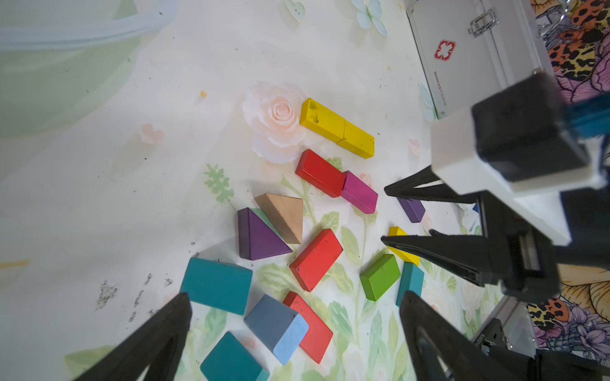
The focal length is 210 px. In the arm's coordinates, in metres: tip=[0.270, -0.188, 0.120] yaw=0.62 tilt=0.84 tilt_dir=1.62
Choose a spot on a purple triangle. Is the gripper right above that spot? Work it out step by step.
Purple triangle: pixel (256, 239)
Where the gripper would land: (244, 276)
Gap right in the picture ≈ 0.012 m
Gap up in the picture ≈ 0.025 m
Picture right, in the arm's axes = (cos(yaw), sin(yaw)) = (cos(0.62), sin(0.62)) = (0.814, 0.581)
Picture up, in the arm's axes = (-sin(yaw), cos(yaw)) = (-0.581, 0.814)
Move = gap right × picture right + gap up × picture up = 0.012 × (0.814, 0.581) + 0.025 × (-0.581, 0.814) = (-0.005, 0.027) m
New position = tip + move = (0.270, -0.188) + (-0.005, 0.027) = (0.265, -0.161) m
Distance to move = √((-0.005)² + 0.027²) = 0.027 m
Lined up (within 0.02 m)? 0.027 ≥ 0.02, so no
